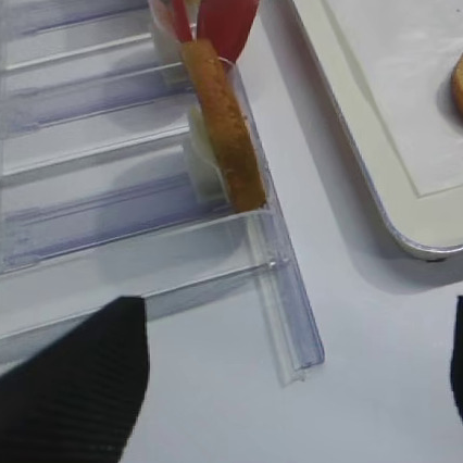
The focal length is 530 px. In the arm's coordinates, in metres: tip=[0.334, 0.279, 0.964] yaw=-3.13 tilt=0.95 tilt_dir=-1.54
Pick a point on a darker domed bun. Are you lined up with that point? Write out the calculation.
Darker domed bun: at (221, 127)
Spot straight below the gripper: (309, 450)
Gap right in the picture ≈ -0.039 m
Gap up in the picture ≈ 0.128 m
Picture right, in the arm's axes = (cos(yaw), sin(yaw)) = (cos(-3.13), sin(-3.13)) = (-1.000, -0.012)
Picture up, in the arm's axes = (-sin(yaw), cos(yaw)) = (0.012, -1.000)
Move = gap right × picture right + gap up × picture up = -0.039 × (-1.000, -0.012) + 0.128 × (0.012, -1.000) = (0.041, -0.128) m
Goal = tip + move = (0.334, 0.279) + (0.041, -0.128) = (0.375, 0.151) m
Distance to move = √(0.041² + (-0.128)²) = 0.134 m
Lined up (within 0.02 m)? 0.134 ≥ 0.02, so no
